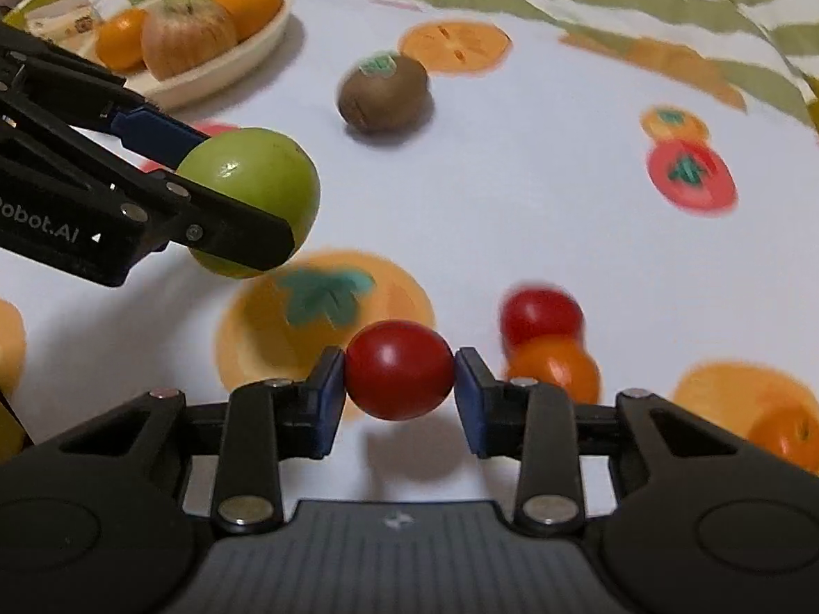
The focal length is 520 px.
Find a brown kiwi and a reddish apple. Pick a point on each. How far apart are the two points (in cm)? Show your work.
Brown kiwi: at (384, 91), depth ≈ 28.5 cm
Reddish apple: at (188, 35), depth ≈ 30.9 cm
Difference in the image plane ≈ 14.3 cm
Depth difference = 30.9 - 28.5 = 2.4 cm
Straight-line distance = sqrt(difference in the image plane^2 + depth difference^2) = sqrt(14.3^2 + 2.4^2) = 14.5 cm
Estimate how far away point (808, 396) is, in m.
0.174
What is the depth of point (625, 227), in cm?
25.0
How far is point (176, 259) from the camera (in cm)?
26.0
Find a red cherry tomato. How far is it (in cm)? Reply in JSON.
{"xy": [400, 369], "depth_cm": 13.1}
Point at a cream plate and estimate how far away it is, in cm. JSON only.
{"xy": [221, 70], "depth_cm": 33.3}
